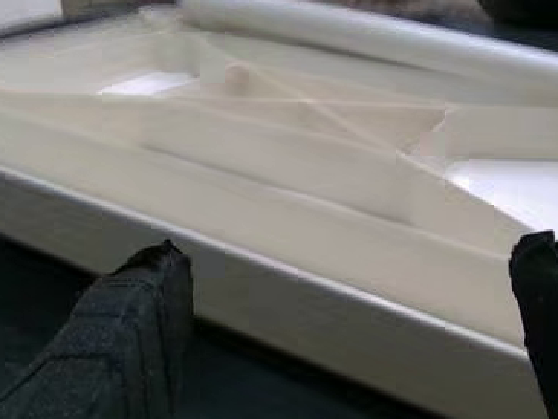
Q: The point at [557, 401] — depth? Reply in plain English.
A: The point at [557, 401] lies at roughly 0.086 meters from the camera.
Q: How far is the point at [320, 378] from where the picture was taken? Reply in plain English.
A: Seen from the camera, the point at [320, 378] lies at a depth of 0.204 meters.
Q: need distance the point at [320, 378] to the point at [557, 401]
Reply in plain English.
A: The vector from the point at [320, 378] to the point at [557, 401] has a length of 0.125 meters.
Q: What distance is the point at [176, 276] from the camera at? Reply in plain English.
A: The camera is separated from the point at [176, 276] by 0.098 meters.
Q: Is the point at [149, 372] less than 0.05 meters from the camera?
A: no
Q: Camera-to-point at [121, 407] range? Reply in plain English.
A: The point at [121, 407] appears at a camera distance of 0.071 meters.
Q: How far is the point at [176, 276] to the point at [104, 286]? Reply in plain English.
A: From the point at [176, 276] to the point at [104, 286] it is 0.013 meters.
